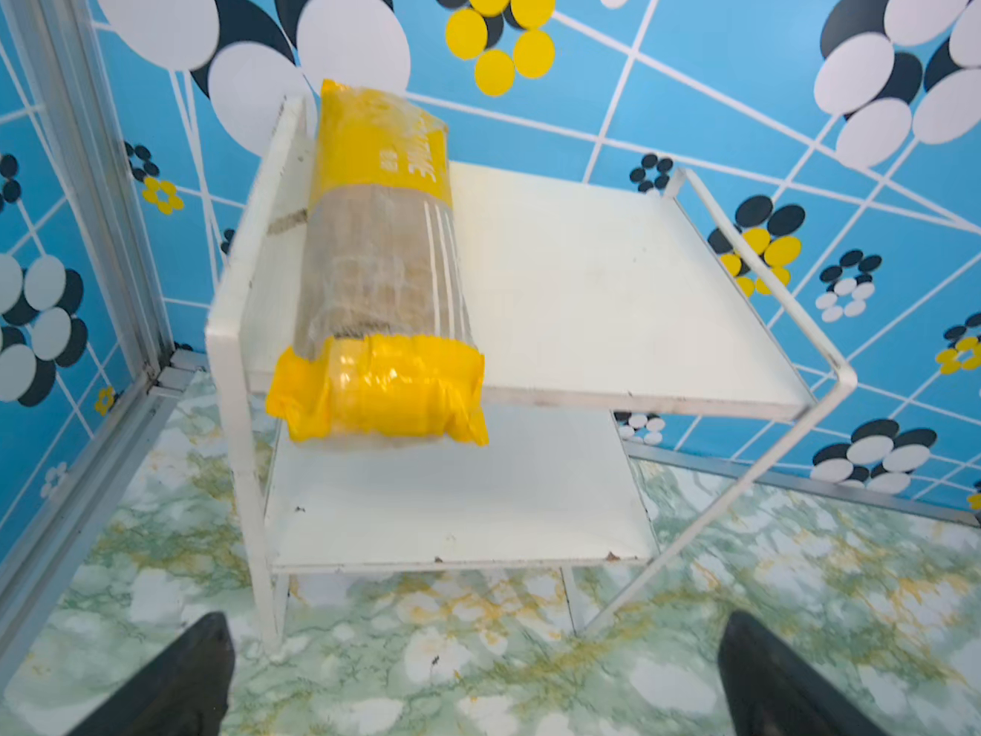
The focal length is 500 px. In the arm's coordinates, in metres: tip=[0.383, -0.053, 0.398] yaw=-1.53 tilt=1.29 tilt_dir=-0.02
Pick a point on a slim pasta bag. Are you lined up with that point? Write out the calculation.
Slim pasta bag: pixel (379, 369)
Spot straight below the gripper: below the picture
Error right in the picture ≈ -0.025 m
Error up in the picture ≈ 0.080 m
Picture right, in the arm's axes = (cos(yaw), sin(yaw)) = (cos(-1.53), sin(-1.53)) = (0.041, -0.999)
Picture up, in the arm's axes = (-sin(yaw), cos(yaw)) = (0.999, 0.041)
Move = error right × picture right + error up × picture up = -0.025 × (0.041, -0.999) + 0.080 × (0.999, 0.041) = (0.079, 0.028) m
Target = tip + move = (0.383, -0.053) + (0.079, 0.028) = (0.462, -0.025) m
Distance to move = √(0.079² + 0.028²) = 0.084 m
Lined up (within 0.02 m)? 0.084 ≥ 0.02, so no
